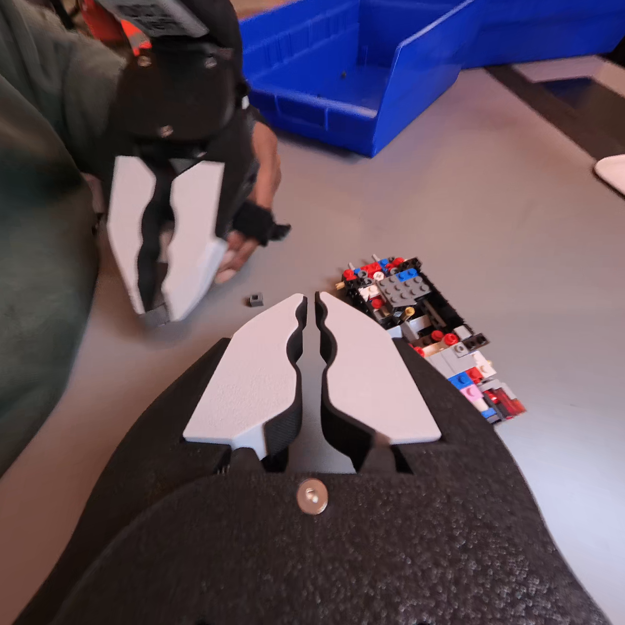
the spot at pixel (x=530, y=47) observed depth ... 0.433 m
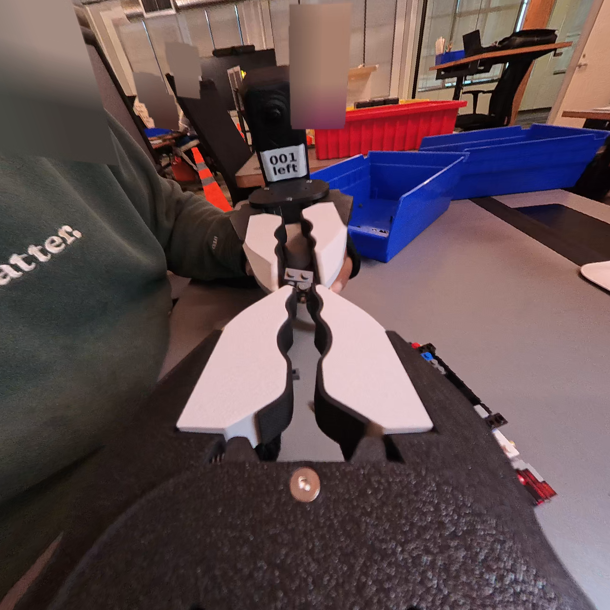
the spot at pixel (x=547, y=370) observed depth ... 0.229 m
